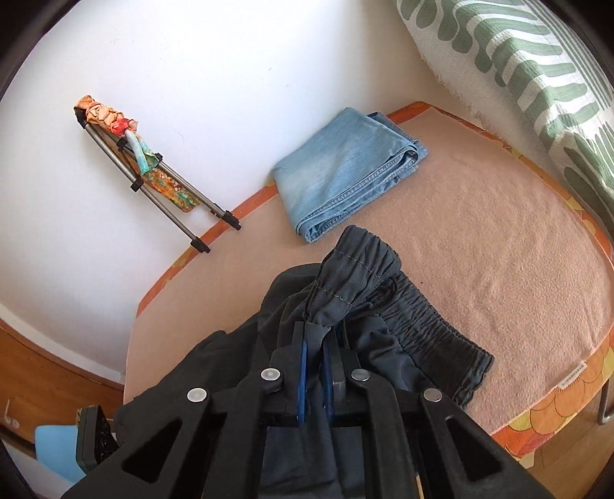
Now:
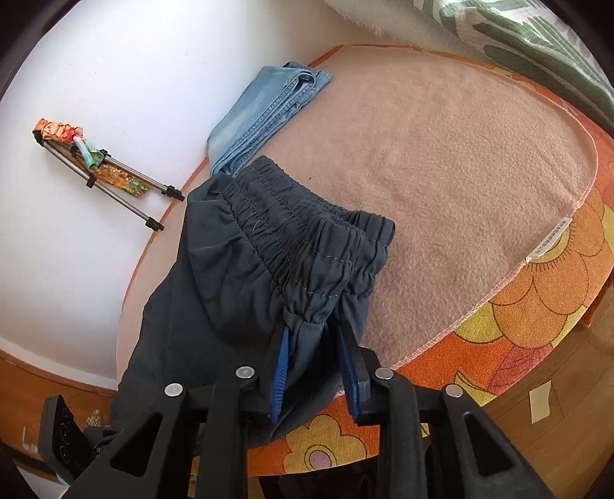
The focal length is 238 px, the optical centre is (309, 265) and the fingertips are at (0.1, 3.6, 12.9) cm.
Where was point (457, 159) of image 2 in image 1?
[536, 304]
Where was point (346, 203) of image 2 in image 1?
[456, 322]
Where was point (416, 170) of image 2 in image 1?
[509, 307]
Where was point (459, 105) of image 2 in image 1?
[544, 245]
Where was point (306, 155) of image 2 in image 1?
[414, 252]
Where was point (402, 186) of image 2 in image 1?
[498, 320]
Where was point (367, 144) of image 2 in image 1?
[474, 265]
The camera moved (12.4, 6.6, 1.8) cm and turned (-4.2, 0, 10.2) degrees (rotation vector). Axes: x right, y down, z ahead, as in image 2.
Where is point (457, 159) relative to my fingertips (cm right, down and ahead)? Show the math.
Same point in image 1: (536, 304)
Lens distortion: too large to triangulate
Depth by eye ≈ 13.8 cm
Right of the camera ≈ 11.0 cm
Down from the camera ≈ -7.9 cm
Offset = (right, down, depth) - fingertips = (11.0, -7.9, 13.8) - (0.1, 3.6, 12.9) = (10.9, -11.5, 0.9) cm
Between the fingers? no
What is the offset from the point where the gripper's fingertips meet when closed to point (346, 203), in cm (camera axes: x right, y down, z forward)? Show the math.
Same point in image 1: (456, 322)
Lens distortion: too large to triangulate
Depth by eye ≈ 18.5 cm
Right of the camera ≈ 2.9 cm
Down from the camera ≈ -5.0 cm
Offset = (right, down, depth) - fingertips = (2.9, -5.0, 18.5) - (0.1, 3.6, 12.9) = (2.8, -8.6, 5.6) cm
Between the fingers? no
